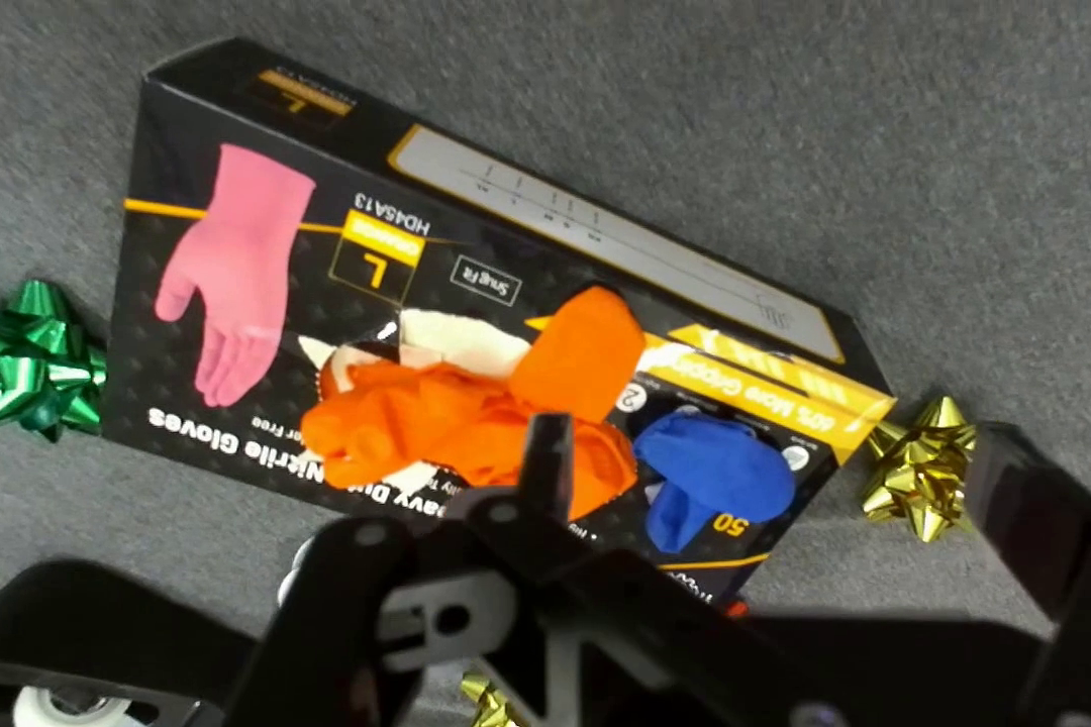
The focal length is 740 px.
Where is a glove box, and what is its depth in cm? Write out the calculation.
Pixel: (479, 278)
Opposite edges: (124, 222), (845, 460)
Apparent span = √((845 - 124)² + (460 - 222)²) = 759 px
True span ≈ 23.6 cm
Distance from the camera = focal length × true span / apparent span = 740 × 23.6 / 759 = 23.0 cm
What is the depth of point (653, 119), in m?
0.255
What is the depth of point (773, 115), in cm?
25.5
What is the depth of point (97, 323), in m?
0.293
